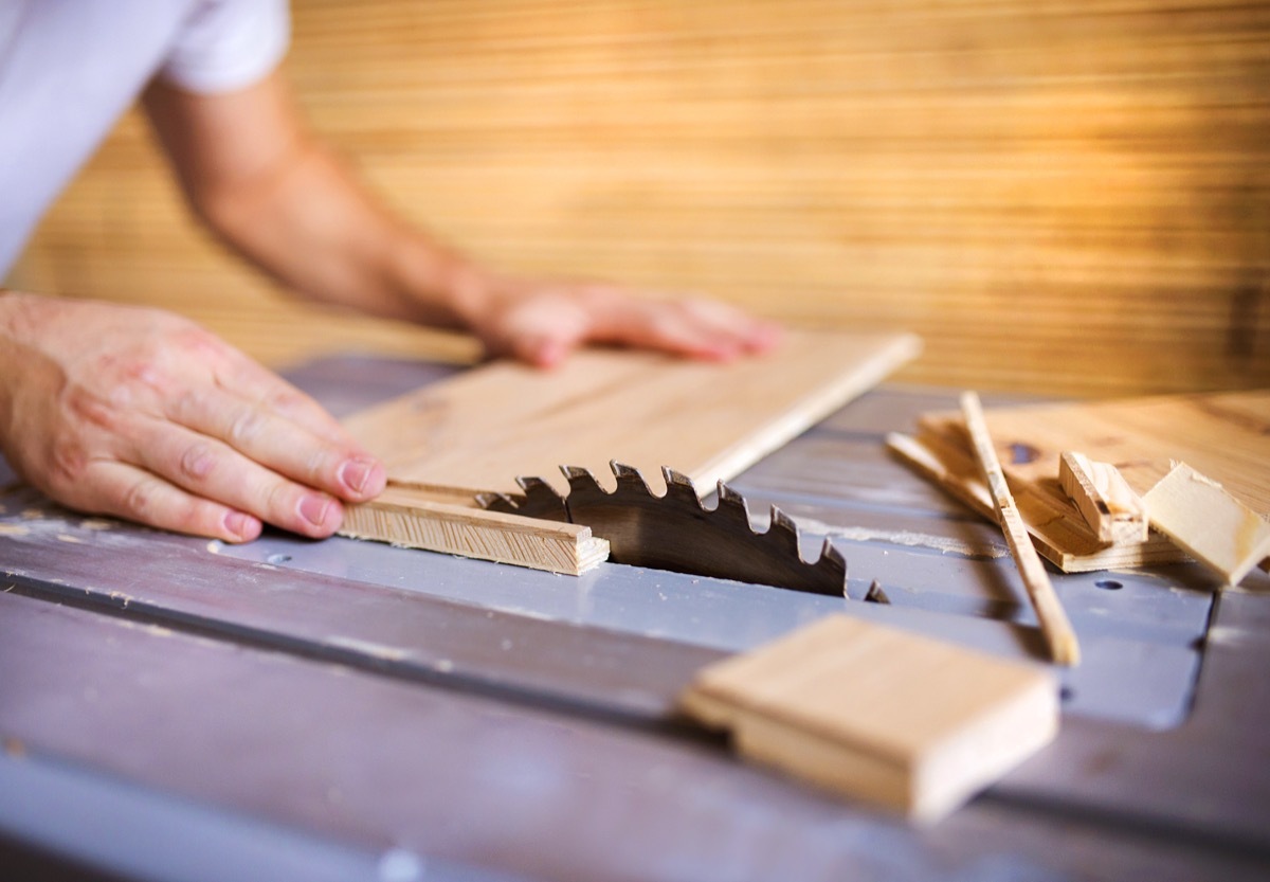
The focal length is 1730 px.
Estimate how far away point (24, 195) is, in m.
1.044
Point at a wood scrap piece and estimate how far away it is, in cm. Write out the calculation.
Location: (877, 712)
Endpoints: (682, 694), (1055, 730)
Span in the image = √((1055 − 682)² + (730 − 694)²) = 375 px
True span ≈ 12.4 cm
Depth = focal length × true span ÷ span in the image = 1730 × 12.4 ÷ 375 = 57.2 cm
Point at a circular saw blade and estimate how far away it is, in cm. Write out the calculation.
Location: (681, 531)
Endpoints: (477, 497), (846, 573)
Span in the image = √((846 − 477)² + (573 − 497)²) = 377 px
True span ≈ 16.1 cm
Depth = focal length × true span ÷ span in the image = 1730 × 16.1 ÷ 377 = 73.9 cm
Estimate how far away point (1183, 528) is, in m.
0.703
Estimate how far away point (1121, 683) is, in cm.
62.1
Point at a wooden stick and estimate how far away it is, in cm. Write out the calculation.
Location: (1020, 541)
Endpoints: (964, 394), (1071, 664)
Span in the image = √((1071 − 964)² + (664 − 394)²) = 290 px
True span ≈ 11.6 cm
Depth = focal length × true span ÷ span in the image = 1730 × 11.6 ÷ 290 = 69.2 cm
